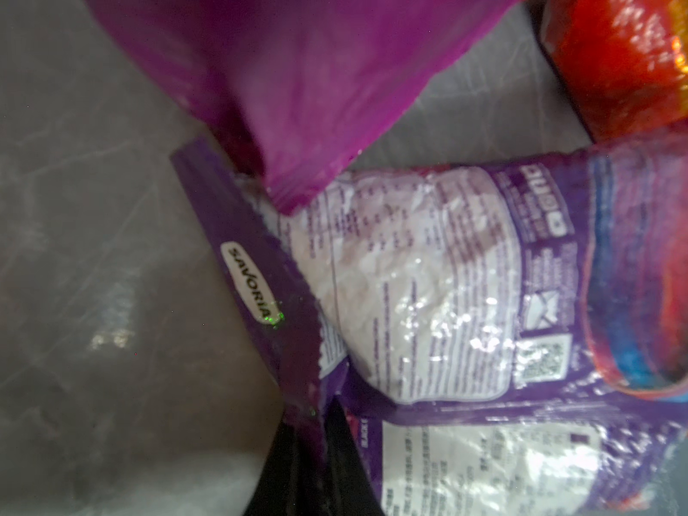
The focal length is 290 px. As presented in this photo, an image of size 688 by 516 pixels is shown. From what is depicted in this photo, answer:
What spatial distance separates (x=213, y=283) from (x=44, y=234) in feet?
0.132

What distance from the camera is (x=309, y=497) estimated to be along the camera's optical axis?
0.068m

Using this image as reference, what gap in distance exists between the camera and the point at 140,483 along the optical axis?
0.083m

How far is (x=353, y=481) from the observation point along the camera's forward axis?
0.210 ft

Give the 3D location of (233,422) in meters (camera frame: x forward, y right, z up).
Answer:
(0.091, -0.036, -0.049)

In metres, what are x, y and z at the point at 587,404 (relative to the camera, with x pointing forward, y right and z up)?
(0.081, 0.060, -0.034)

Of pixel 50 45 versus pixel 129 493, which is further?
pixel 129 493

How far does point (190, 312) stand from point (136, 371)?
0.021 metres

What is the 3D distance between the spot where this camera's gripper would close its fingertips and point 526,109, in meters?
0.123

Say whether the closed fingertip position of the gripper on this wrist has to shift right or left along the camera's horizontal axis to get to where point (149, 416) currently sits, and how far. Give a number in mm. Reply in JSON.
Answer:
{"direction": "left", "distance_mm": 46}

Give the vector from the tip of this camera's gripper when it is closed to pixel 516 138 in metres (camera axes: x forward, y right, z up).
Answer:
(0.014, 0.071, 0.088)

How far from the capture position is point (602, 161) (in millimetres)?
72

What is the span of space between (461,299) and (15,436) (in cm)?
11.7

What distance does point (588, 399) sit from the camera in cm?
8.0

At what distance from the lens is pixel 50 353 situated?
0.218ft

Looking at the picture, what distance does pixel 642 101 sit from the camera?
10.2cm

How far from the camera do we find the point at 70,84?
0.057 metres

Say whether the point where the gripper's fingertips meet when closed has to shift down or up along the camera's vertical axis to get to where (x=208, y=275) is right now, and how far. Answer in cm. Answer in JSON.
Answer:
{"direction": "up", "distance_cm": 4.5}

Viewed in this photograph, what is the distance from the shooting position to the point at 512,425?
0.270ft

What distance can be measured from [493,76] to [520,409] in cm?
9.3

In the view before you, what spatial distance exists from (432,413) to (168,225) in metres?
0.083

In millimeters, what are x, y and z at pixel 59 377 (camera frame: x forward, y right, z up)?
(68, -75, -29)

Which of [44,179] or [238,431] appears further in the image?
[238,431]

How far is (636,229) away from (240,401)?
109 mm
